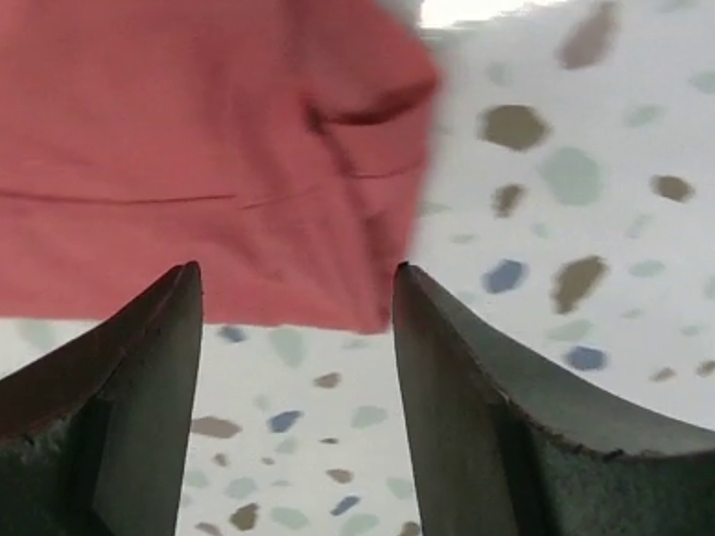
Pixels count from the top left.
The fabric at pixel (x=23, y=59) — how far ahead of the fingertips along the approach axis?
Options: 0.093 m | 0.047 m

0.093 m

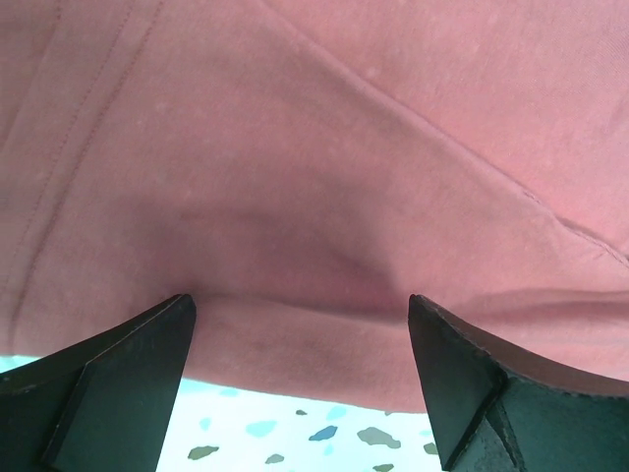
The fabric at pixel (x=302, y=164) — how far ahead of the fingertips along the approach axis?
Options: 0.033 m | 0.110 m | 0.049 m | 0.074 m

0.033 m

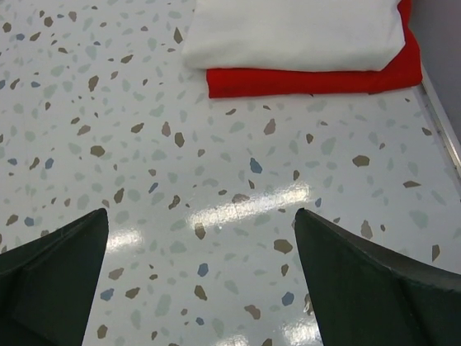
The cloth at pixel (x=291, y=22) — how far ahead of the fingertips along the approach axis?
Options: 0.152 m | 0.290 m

0.290 m

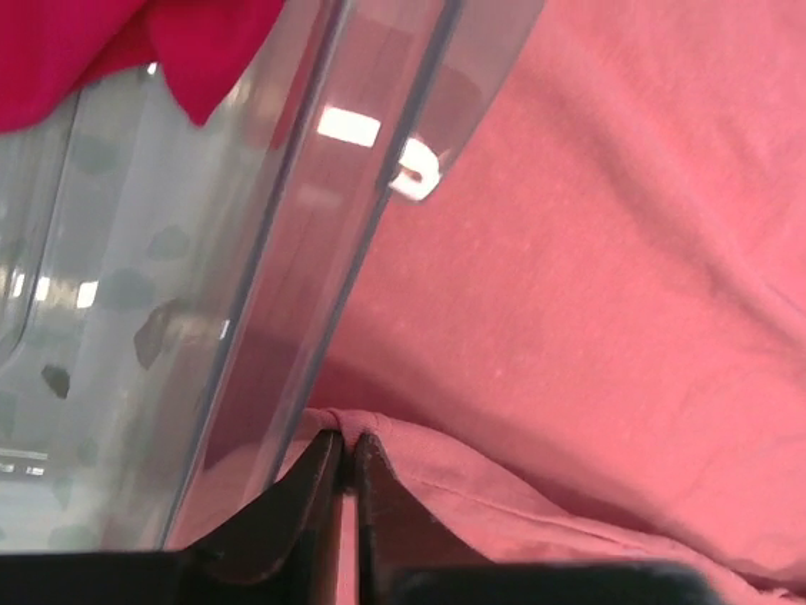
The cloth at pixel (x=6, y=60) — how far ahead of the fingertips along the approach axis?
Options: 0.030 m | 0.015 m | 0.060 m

0.060 m

